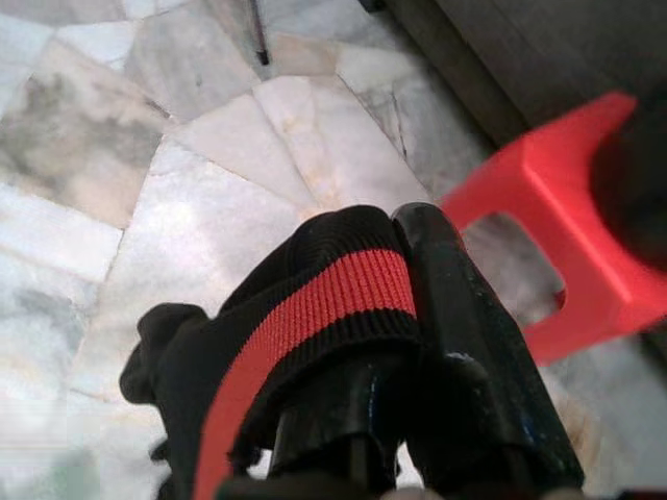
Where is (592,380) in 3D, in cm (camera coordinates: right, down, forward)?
(53.9, 28.1, 86.7)

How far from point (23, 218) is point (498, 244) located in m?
0.933

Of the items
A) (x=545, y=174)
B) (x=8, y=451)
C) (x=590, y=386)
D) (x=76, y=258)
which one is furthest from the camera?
(x=590, y=386)

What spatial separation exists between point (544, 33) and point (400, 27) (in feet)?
1.449

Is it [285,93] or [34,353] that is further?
[285,93]

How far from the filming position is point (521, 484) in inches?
2.72

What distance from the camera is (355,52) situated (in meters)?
1.001

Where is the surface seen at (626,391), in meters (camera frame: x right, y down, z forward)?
(0.616, 0.305, 0.873)

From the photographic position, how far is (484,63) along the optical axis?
2.645 feet

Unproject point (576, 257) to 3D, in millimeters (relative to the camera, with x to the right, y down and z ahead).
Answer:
(297, 14, 508)

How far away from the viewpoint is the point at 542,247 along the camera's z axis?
54.0cm

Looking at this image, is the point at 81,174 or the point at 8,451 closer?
the point at 8,451

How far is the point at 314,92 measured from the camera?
943mm

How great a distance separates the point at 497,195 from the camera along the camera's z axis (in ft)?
1.830

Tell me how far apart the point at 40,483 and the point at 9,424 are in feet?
0.332

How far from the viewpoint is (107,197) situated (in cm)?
78.2

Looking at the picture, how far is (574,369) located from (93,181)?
3.393 feet

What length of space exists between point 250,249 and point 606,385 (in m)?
0.785

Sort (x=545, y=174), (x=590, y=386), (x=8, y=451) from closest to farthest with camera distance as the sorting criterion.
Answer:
(x=545, y=174) < (x=8, y=451) < (x=590, y=386)

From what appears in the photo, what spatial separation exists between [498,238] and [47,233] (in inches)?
35.10

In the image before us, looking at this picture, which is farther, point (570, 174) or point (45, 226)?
point (45, 226)

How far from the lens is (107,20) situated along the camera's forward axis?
35.94 inches

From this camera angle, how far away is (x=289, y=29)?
3.249 feet
